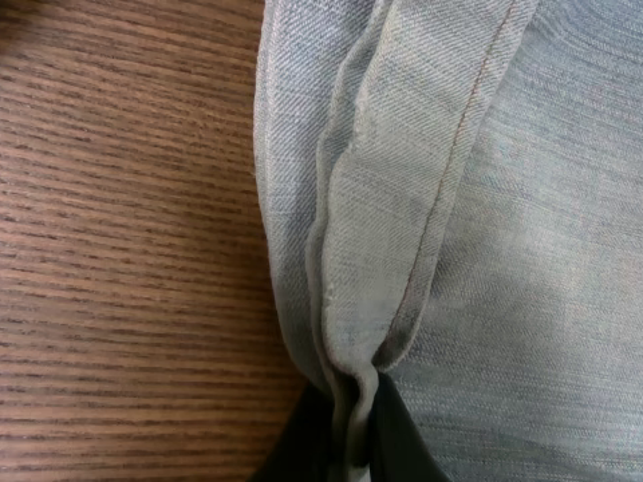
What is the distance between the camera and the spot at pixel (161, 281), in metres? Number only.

0.090

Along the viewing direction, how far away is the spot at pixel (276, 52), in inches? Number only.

3.6

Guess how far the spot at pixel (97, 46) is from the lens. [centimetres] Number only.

8.4

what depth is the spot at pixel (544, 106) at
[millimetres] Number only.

106

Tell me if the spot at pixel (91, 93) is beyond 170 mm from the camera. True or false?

False.

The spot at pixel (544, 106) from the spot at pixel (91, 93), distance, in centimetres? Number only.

10.2

